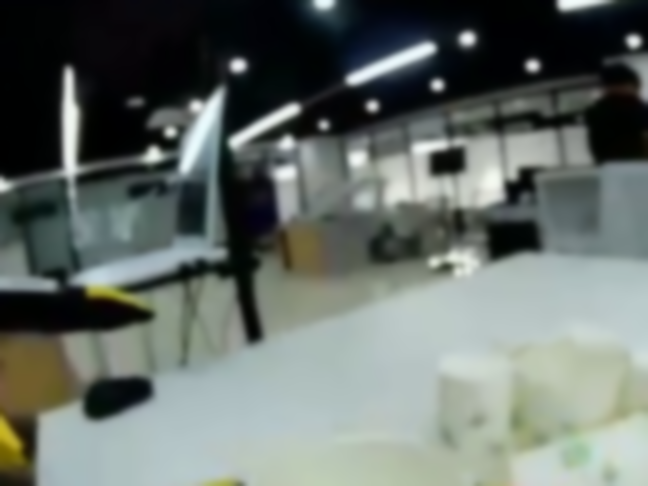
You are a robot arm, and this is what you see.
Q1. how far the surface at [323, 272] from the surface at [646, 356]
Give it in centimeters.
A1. 529 cm.

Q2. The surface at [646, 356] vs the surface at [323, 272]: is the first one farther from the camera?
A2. Nope.

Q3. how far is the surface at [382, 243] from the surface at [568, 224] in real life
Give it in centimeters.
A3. 398 cm.

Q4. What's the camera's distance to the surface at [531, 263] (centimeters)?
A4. 99 cm.

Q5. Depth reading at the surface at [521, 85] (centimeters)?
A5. 501 cm.

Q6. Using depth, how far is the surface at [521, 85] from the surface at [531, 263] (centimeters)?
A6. 505 cm.

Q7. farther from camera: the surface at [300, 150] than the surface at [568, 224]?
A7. Yep.

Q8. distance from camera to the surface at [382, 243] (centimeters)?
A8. 566 cm.

